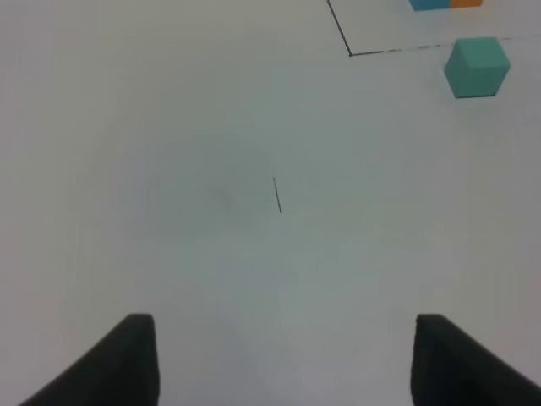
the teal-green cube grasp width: 5.7 centimeters
